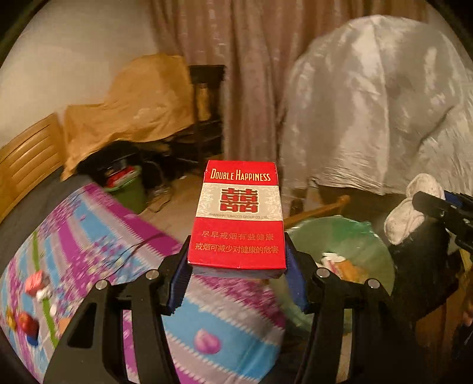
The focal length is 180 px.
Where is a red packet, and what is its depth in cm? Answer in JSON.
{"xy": [237, 237], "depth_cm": 10.1}
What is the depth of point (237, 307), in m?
0.26
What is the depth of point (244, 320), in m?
0.24
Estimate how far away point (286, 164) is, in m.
0.97
